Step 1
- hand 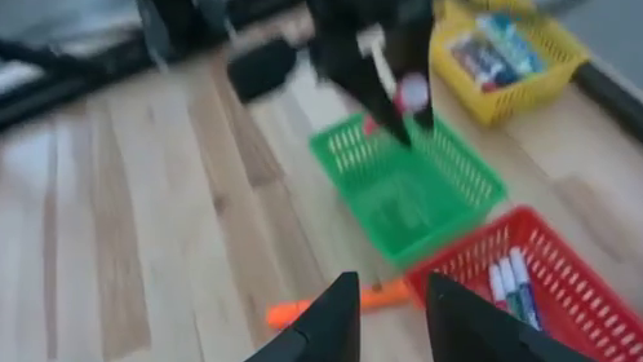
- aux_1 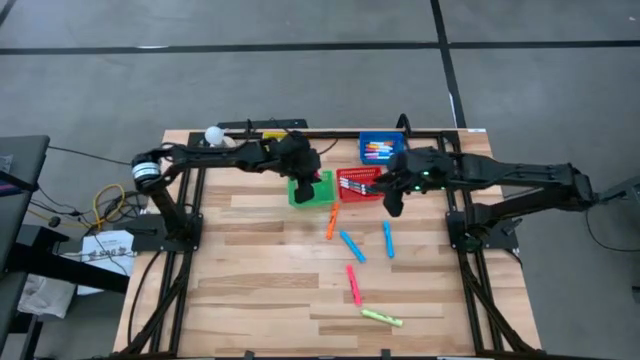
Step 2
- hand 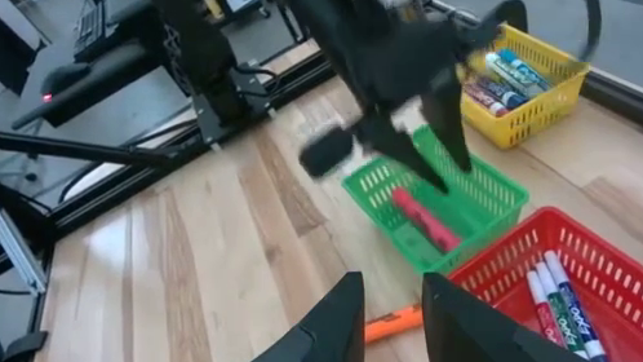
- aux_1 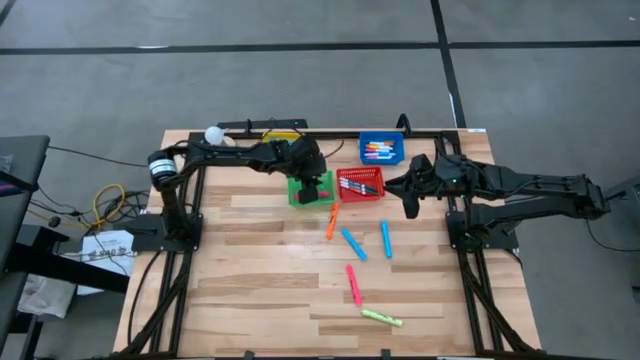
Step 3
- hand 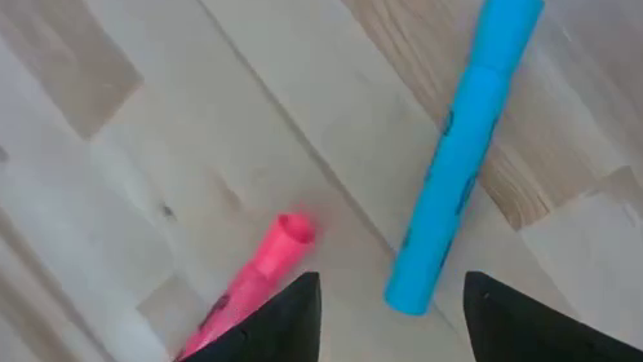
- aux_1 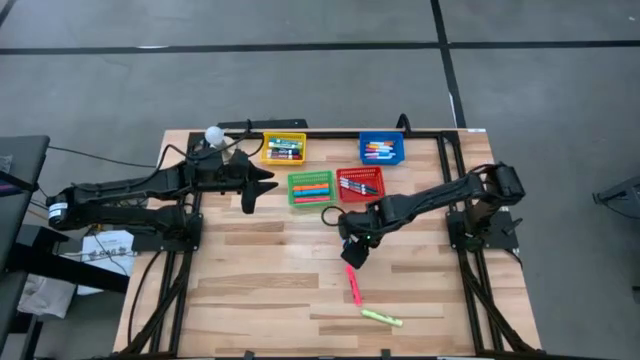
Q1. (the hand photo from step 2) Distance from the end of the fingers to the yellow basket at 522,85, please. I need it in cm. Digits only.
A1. 43.4

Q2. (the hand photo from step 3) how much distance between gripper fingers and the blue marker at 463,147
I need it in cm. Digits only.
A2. 5.9

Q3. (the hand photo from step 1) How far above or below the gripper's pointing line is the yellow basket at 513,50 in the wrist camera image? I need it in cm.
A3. up by 6.3

